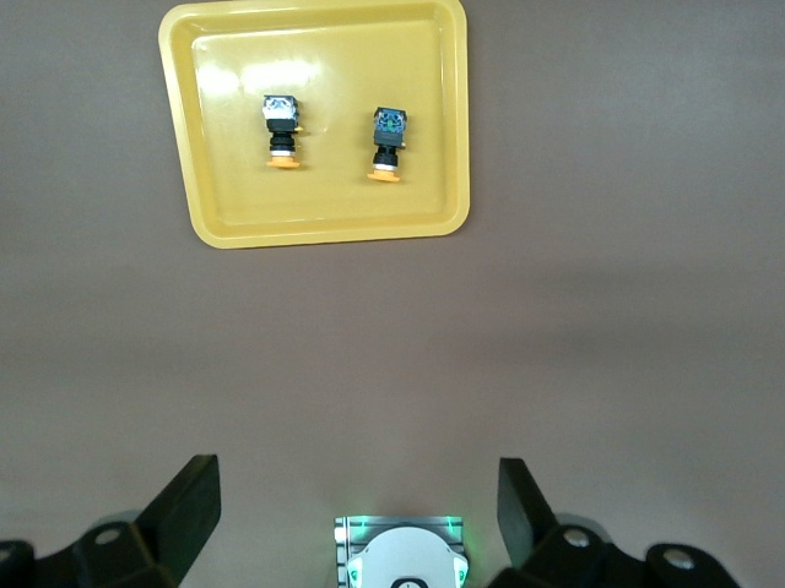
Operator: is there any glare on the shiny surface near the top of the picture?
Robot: yes, near its upper left
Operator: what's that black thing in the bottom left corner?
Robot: it looks like one of the gripper's fingers.
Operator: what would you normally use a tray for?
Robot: it's used for holding or carrying small items together.
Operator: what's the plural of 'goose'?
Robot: geese
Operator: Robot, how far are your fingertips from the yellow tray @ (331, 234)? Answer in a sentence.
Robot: The distance from the fingertips to the yellow tray @ (331, 234) is 17.5 in.
